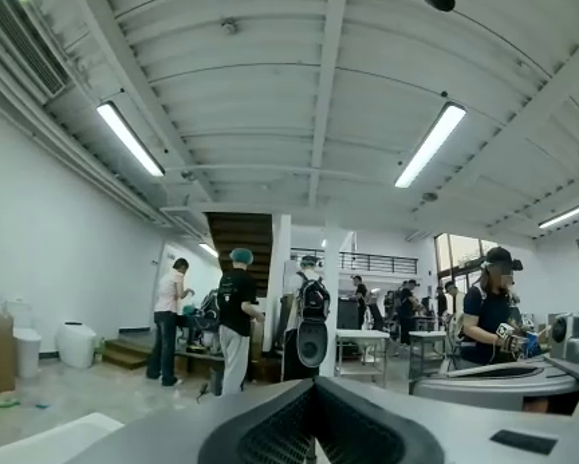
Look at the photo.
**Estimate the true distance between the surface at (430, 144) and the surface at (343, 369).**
approximately 2.93 metres

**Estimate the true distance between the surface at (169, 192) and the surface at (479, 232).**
approximately 6.06 metres

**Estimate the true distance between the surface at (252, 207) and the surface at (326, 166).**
approximately 1.40 metres

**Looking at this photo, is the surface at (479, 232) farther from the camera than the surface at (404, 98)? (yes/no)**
yes

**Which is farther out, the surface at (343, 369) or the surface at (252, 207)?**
the surface at (252, 207)

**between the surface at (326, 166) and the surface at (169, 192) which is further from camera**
the surface at (169, 192)

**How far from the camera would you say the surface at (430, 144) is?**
approximately 1.63 metres

